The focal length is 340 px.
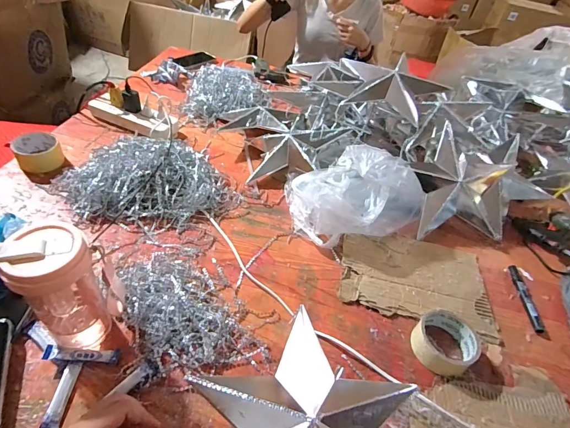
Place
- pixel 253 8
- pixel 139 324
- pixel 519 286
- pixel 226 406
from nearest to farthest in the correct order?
1. pixel 226 406
2. pixel 139 324
3. pixel 519 286
4. pixel 253 8

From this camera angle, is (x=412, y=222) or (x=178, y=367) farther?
(x=412, y=222)

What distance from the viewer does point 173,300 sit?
494mm

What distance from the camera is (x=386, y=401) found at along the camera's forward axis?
38.0 centimetres

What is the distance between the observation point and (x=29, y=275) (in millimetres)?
341

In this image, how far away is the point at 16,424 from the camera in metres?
0.39

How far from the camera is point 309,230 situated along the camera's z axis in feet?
2.11

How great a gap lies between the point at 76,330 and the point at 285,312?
0.29m

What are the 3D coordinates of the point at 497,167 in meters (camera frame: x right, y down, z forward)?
(0.456, -0.100, 0.744)

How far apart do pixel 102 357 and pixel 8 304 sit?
0.16 meters

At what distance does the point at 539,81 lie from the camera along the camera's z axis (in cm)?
111.1

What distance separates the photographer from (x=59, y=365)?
1.431ft

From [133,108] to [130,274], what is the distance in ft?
1.61

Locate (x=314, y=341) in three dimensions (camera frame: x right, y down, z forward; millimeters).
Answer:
(36, 160, 431)

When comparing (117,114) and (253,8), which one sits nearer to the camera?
(117,114)

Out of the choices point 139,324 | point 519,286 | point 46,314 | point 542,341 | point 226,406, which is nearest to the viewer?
point 226,406

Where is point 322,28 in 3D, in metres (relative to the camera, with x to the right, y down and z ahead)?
(0.138, -0.691, 1.279)

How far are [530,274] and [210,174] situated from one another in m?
0.66

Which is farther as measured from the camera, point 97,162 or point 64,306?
point 97,162

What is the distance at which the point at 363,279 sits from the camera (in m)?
0.59

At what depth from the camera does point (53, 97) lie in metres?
1.83

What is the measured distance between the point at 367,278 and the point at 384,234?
0.399ft

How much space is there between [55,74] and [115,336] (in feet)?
6.57
